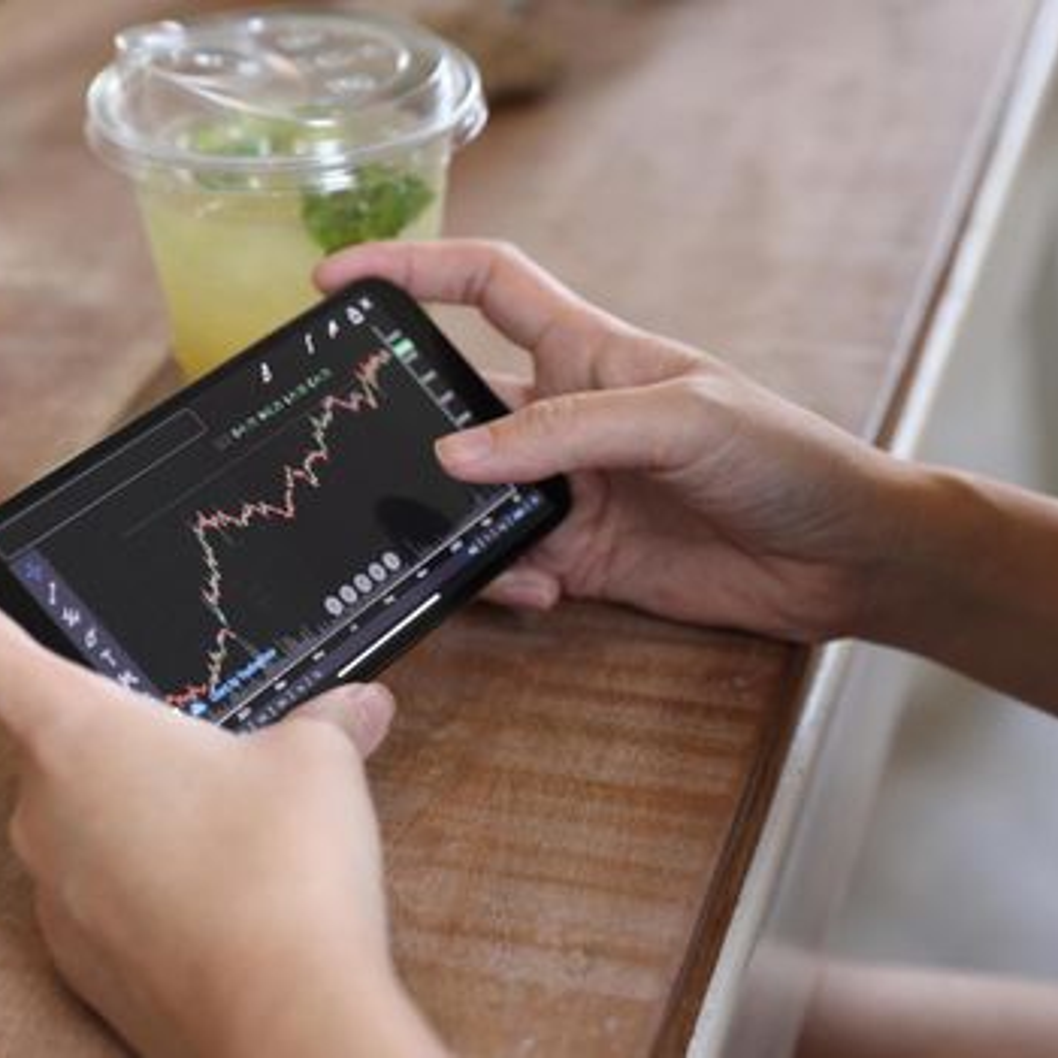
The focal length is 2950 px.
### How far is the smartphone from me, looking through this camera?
In camera coordinates, the smartphone has a depth of 71.2 cm.

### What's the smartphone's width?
Measured across, the smartphone comes to 8.0 cm.

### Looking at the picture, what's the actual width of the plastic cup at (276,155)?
The real width of the plastic cup at (276,155) is roughly 9.8 cm.

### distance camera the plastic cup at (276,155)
The plastic cup at (276,155) has a depth from the camera of 78.3 cm.

